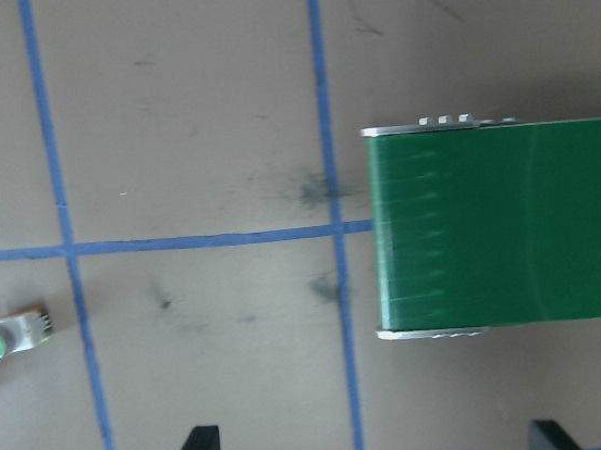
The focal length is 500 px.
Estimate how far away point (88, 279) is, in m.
0.46
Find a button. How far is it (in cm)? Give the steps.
Location: (11, 339)
Opposite edges: (6, 316), (19, 351)
Size in the image = √((19 − 6)² + (351 − 316)²) = 37 px
True size ≈ 3.3 cm
Depth = focal length × true size / size in the image = 500 × 3.3 / 37 = 44.6 cm
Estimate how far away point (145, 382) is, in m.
0.47
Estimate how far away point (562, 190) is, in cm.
36.8
